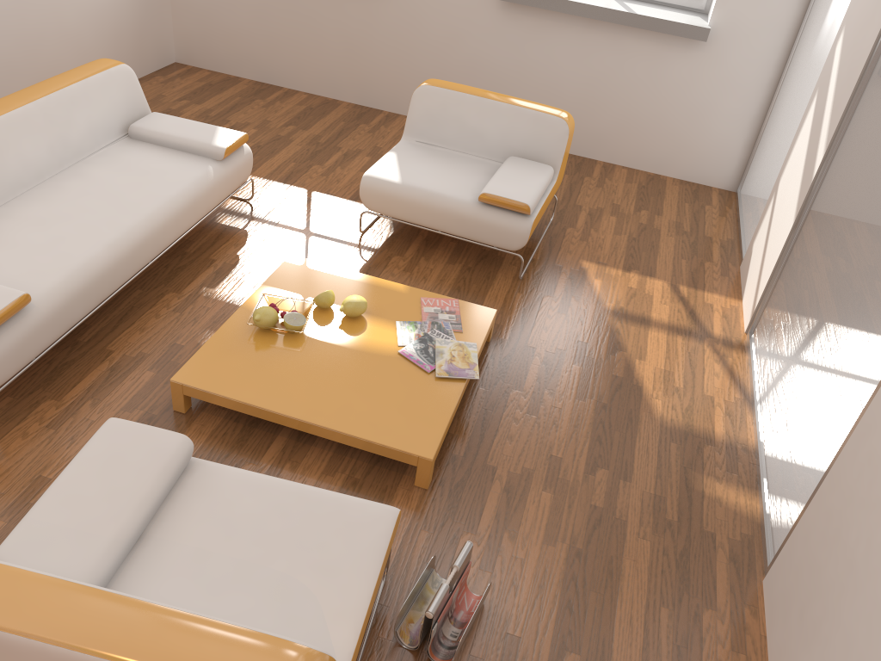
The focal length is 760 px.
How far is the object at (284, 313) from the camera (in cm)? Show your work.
Edge pixels: (269, 303), (295, 311)
True span ≈ 11.1 cm
Span in the image = √((295 - 269)² + (311 - 303)²) = 27 px
Depth = focal length · true span / span in the image = 760 · 11.1 / 27 = 312.4 cm
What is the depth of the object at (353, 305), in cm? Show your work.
Edge pixels: (340, 306), (367, 305)
True span ≈ 11.2 cm
Span in the image = √((367 - 340)² + (306 - 305)²) = 27 px
Depth = focal length · true span / span in the image = 760 · 11.2 / 27 = 315.3 cm
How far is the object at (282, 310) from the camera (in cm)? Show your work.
Edge pixels: (252, 311), (308, 316)
True span ≈ 22.9 cm
Span in the image = √((308 - 252)² + (316 - 311)²) = 56 px
Depth = focal length · true span / span in the image = 760 · 22.9 / 56 = 310.8 cm
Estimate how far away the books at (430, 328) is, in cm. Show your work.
Edge pixels: (396, 336), (453, 330)
True span ≈ 23.6 cm
Span in the image = √((453 - 396)² + (336 - 330)²) = 57 px
Depth = focal length · true span / span in the image = 760 · 23.6 / 57 = 314.7 cm
